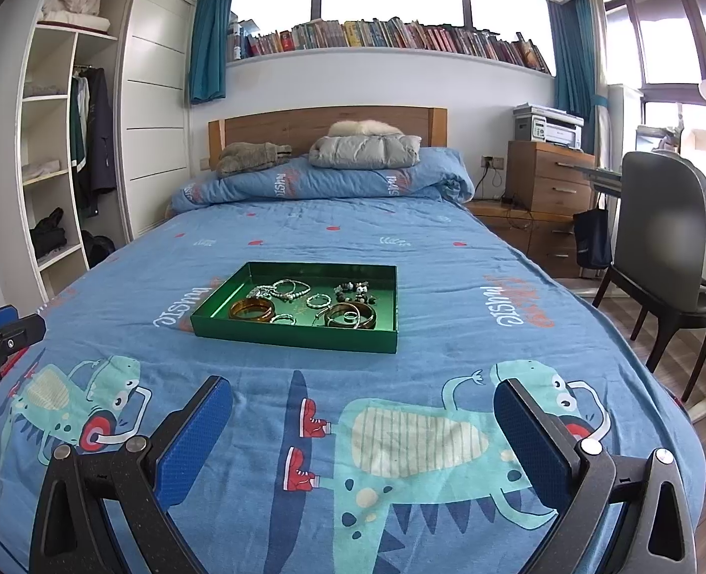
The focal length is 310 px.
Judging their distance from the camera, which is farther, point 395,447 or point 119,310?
point 119,310

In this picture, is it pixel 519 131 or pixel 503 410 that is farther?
pixel 519 131

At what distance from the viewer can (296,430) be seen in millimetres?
281

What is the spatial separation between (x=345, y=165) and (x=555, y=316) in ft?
3.924

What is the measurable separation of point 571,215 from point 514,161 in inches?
20.00

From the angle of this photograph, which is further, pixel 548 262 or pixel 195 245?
pixel 548 262

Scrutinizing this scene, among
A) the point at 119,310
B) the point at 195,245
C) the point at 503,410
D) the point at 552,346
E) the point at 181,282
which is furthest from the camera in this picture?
the point at 195,245

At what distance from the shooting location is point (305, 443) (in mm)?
268

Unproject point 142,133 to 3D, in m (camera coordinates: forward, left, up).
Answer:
(1.322, 1.235, 0.890)

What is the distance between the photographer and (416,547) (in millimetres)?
173

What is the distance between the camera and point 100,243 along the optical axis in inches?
50.32

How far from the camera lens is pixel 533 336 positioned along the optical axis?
1.301 ft

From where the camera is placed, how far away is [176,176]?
69.34 inches

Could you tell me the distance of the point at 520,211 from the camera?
61.69 inches

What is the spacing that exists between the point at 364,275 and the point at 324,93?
1.649 meters

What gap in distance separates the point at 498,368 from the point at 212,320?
38.6 cm

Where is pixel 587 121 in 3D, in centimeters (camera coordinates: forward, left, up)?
(141.5, -158.0, 113.3)

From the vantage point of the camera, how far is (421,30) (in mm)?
1457

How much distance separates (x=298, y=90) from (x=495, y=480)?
210.6 cm

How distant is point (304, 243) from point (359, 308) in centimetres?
38.8

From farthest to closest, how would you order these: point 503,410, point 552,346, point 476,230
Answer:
point 476,230 → point 552,346 → point 503,410

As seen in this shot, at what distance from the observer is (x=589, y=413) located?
0.825 ft

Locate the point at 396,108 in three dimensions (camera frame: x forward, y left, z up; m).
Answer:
(1.663, -0.259, 1.097)
